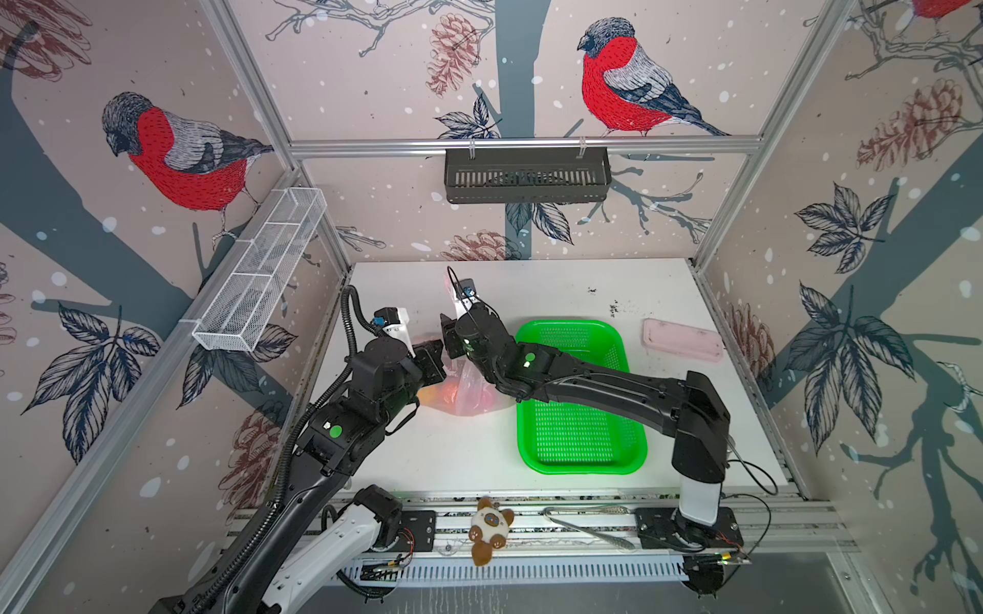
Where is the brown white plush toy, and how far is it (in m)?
(491, 524), 0.726 m
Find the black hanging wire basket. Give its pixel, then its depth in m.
(466, 181), 0.963 m
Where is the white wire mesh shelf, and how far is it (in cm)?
(281, 234), 88.9 cm
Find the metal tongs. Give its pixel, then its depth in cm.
(616, 510), 77.1 cm
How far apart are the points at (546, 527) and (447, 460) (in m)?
0.25
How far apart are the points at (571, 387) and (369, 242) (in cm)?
94.2
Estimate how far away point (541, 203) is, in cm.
113.9
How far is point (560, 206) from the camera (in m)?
1.15
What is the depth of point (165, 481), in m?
0.62
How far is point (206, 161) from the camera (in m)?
0.73
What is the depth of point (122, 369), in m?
0.56
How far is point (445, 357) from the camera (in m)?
0.69
